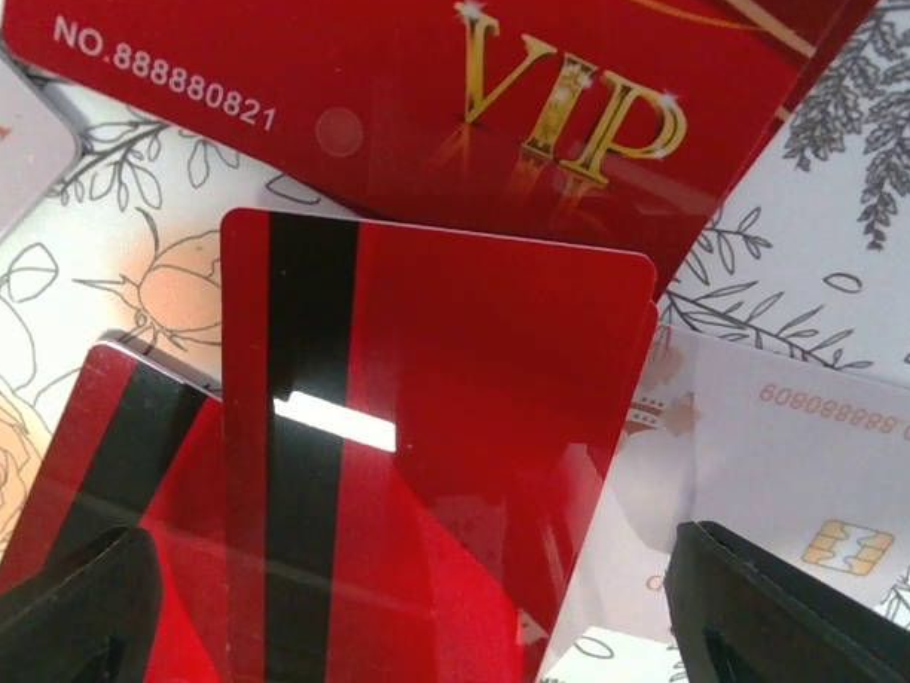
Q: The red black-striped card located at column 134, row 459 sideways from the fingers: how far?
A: 45 millimetres left.
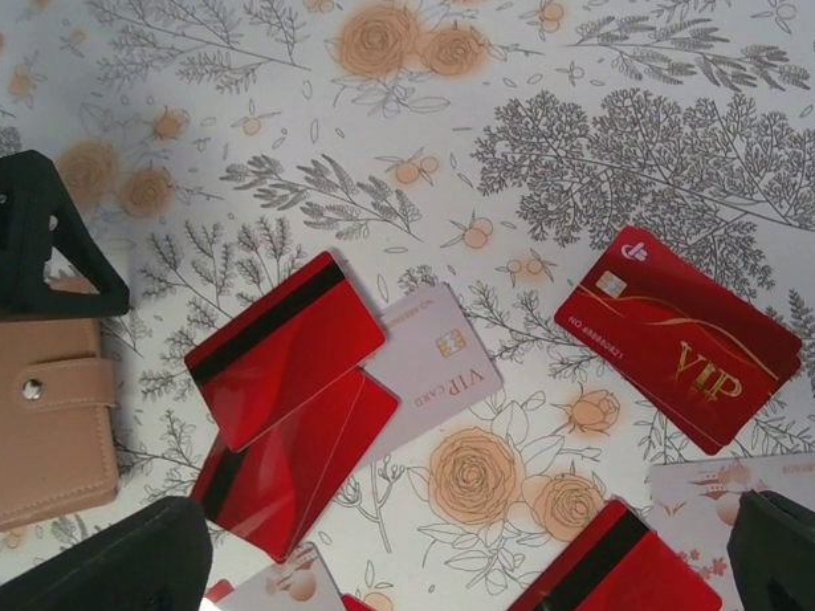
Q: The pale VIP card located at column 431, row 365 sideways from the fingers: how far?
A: 20 millimetres left.
